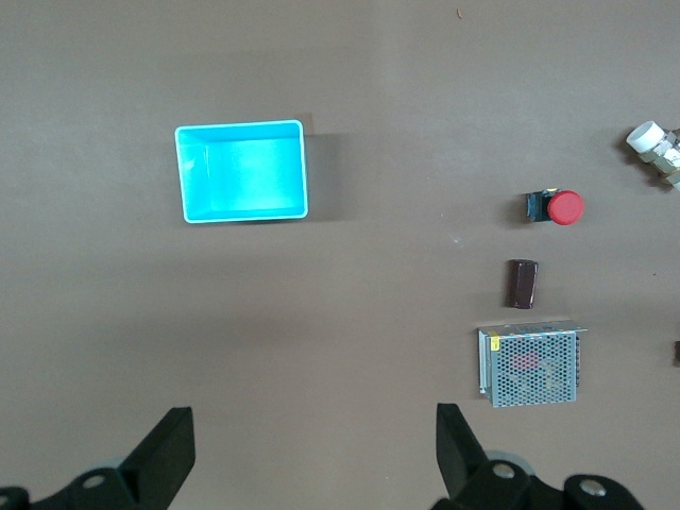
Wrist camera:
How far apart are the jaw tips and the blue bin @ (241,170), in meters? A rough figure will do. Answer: Looks like 0.43 m.
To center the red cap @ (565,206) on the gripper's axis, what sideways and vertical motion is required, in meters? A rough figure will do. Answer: Shift 0.26 m right and 0.10 m up.
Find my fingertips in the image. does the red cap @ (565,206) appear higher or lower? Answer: The red cap @ (565,206) is higher in the image.
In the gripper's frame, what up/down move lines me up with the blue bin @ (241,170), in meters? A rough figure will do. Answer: The gripper should go 0.14 m up.
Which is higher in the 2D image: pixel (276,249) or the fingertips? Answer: Pixel (276,249) is higher in the 2D image.
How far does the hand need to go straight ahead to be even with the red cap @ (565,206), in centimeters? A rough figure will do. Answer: 30 cm ahead.
